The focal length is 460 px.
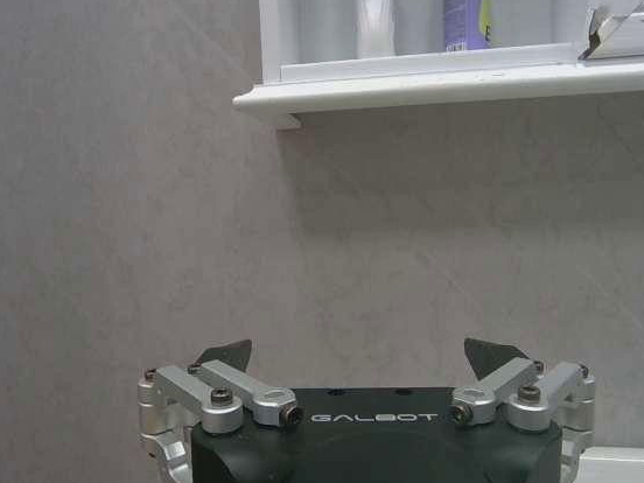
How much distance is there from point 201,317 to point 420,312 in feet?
0.873

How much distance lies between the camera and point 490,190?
490 mm

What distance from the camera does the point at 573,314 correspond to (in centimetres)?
48.7

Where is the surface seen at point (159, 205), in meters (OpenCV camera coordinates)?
(-0.200, -0.044, 0.569)

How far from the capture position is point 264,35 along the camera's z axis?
1.384ft

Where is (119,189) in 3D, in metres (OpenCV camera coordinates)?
(-0.252, -0.065, 0.578)

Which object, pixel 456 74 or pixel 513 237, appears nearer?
pixel 456 74

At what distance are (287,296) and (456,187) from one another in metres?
0.230

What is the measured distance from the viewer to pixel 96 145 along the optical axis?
0.580 metres

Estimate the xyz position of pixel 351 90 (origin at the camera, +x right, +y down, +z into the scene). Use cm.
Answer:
(2.5, -12.6, 38.3)

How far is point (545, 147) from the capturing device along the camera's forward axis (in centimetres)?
47.5

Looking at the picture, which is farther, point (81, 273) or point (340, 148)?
point (81, 273)

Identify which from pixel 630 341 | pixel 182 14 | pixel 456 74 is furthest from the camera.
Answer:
pixel 182 14

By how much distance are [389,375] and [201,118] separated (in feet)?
1.228

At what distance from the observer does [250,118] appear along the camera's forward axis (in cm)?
53.8

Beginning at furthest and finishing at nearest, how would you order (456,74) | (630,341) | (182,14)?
(182,14)
(630,341)
(456,74)

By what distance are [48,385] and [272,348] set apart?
32.5cm

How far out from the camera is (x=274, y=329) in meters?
0.553

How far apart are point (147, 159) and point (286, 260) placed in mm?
213

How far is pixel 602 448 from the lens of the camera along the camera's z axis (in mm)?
491

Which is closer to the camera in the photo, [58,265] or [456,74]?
[456,74]

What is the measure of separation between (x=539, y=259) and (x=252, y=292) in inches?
12.88

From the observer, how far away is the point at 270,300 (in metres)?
0.551
